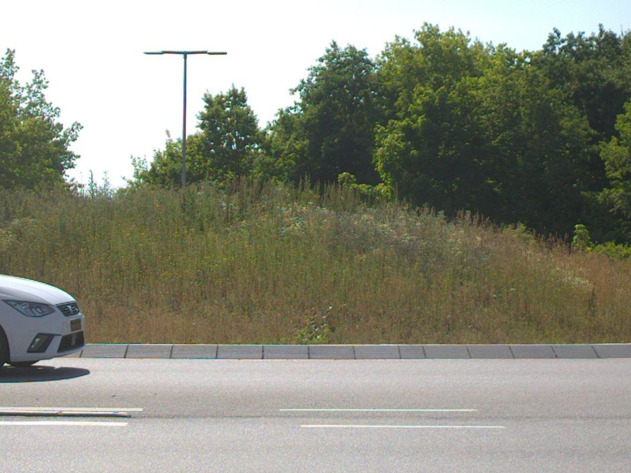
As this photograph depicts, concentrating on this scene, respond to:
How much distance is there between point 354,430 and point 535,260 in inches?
684

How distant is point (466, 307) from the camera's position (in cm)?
2703

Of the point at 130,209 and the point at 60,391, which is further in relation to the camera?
the point at 130,209

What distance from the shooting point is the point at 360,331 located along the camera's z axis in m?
25.4

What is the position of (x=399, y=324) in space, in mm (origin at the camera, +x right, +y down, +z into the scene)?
(1181, 1229, 26311)

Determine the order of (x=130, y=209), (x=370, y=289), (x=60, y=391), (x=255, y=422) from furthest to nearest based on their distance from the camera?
(x=130, y=209)
(x=370, y=289)
(x=60, y=391)
(x=255, y=422)

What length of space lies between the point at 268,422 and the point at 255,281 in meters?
14.0

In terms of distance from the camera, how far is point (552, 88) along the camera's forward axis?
74101 millimetres

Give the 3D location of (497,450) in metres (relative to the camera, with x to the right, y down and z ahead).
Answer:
(1.18, 1.38, 12.16)

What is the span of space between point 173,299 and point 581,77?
53.8m

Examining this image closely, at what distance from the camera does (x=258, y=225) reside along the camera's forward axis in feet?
105

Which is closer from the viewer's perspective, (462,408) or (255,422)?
(255,422)

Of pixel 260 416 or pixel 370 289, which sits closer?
pixel 260 416

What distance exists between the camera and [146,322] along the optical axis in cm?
2639

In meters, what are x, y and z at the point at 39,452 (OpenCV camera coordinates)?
(-1.75, 1.36, 11.88)

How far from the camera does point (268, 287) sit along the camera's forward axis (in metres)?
28.0

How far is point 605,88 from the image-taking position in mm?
76174

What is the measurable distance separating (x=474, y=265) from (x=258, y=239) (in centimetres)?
344

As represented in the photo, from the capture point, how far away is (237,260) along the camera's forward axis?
95.7 ft

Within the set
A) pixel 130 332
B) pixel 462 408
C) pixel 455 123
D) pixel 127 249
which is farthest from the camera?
pixel 455 123

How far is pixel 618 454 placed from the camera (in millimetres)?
12284

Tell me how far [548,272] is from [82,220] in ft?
27.2

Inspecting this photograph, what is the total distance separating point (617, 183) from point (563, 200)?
2237 millimetres
